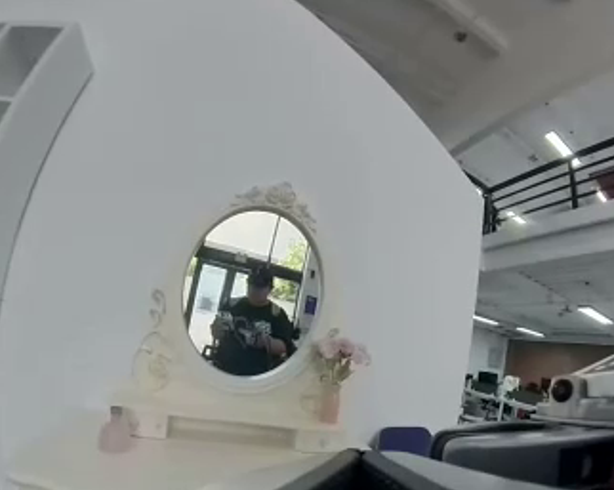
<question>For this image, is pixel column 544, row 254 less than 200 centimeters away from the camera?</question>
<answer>no</answer>
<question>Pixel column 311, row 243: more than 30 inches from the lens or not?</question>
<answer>yes</answer>
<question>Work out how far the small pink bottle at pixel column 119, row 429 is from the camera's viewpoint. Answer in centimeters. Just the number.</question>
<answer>55.2</answer>
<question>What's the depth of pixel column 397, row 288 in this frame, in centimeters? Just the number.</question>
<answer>112.9</answer>
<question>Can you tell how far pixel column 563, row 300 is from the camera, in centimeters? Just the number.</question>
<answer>398.6</answer>
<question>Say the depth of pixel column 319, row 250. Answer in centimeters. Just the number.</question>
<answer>103.9</answer>
